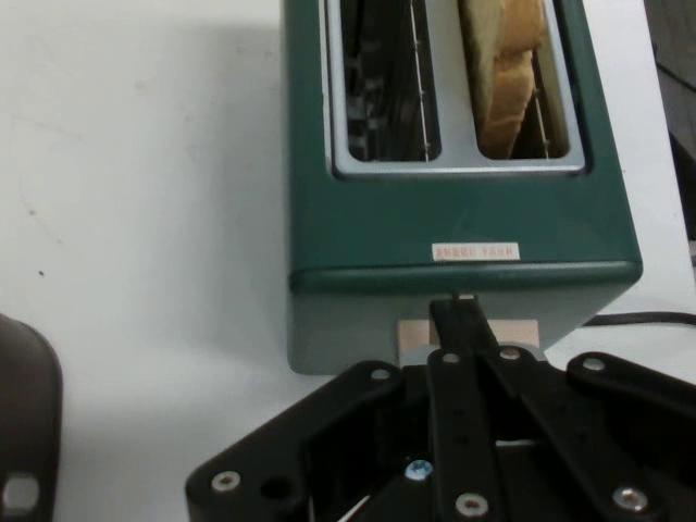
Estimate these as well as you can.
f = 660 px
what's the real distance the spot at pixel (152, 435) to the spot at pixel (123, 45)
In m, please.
0.258 metres
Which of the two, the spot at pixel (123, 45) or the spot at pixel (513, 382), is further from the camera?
the spot at pixel (123, 45)
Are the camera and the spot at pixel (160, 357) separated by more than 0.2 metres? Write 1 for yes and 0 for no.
1
